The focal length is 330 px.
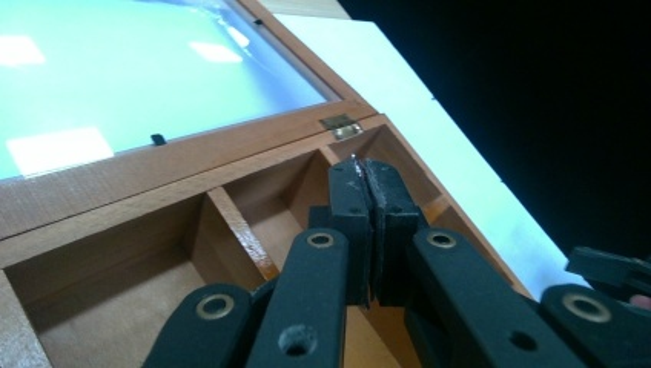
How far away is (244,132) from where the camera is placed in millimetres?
151

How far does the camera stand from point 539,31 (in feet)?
2.648

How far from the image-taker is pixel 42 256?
0.089 metres

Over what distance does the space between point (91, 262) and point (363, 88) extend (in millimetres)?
268

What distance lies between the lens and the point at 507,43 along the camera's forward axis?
85.9cm

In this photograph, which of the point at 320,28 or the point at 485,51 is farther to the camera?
the point at 485,51

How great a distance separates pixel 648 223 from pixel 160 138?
107.8 cm

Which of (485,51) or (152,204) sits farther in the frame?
(485,51)

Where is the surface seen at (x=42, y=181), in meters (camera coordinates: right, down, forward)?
(-0.086, -0.001, 0.100)

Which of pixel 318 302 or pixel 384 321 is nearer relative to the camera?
pixel 318 302

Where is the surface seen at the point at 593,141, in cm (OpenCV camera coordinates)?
(65.6, -10.4, 80.9)

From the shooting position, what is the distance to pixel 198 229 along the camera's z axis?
0.444ft

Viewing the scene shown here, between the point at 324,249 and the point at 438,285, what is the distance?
0.024m

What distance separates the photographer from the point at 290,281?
61 millimetres

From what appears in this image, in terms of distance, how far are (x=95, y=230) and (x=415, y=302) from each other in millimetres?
91

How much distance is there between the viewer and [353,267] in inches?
3.25

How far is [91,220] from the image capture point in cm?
9.8
